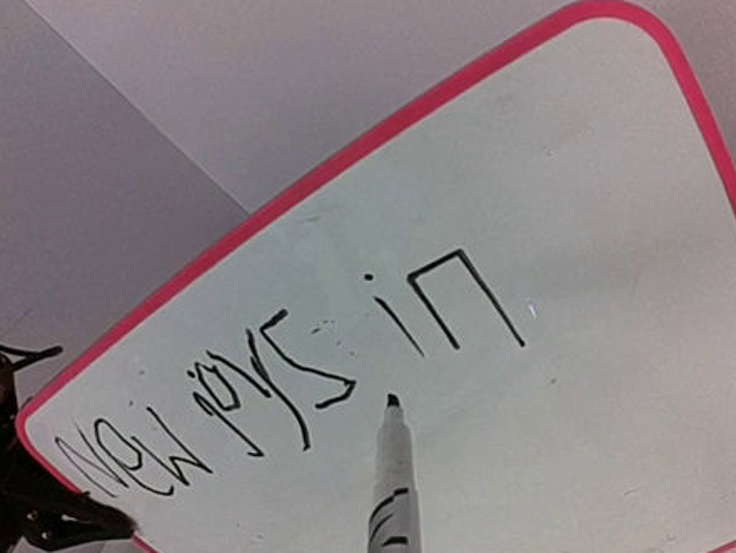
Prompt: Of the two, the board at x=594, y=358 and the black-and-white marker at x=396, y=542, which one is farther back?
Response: The board

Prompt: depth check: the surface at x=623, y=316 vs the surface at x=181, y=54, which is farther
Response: The surface at x=181, y=54

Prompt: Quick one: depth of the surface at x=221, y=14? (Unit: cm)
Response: 55.7 centimeters

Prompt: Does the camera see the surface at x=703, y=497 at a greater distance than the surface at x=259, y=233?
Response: Yep

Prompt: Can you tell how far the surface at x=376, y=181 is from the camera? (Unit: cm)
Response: 18.0 centimeters

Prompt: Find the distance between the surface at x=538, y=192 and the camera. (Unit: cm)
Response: 17.3 centimeters

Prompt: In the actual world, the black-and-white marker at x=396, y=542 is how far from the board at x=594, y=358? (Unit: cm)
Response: 13.1 centimeters

